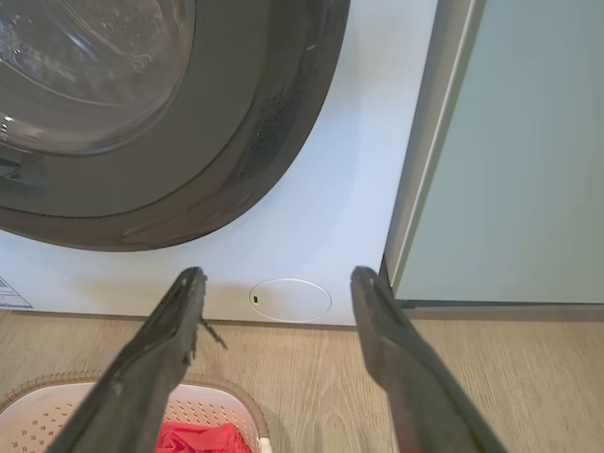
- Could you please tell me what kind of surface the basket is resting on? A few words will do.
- A light wood-look floor
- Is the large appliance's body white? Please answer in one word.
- Yes
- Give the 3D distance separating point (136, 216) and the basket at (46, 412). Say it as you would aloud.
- Twenty-five centimetres.
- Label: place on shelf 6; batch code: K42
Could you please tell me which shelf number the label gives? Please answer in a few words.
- Shelf 6
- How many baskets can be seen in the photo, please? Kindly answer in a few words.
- One basket
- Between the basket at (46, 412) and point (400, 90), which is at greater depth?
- The basket at (46, 412).
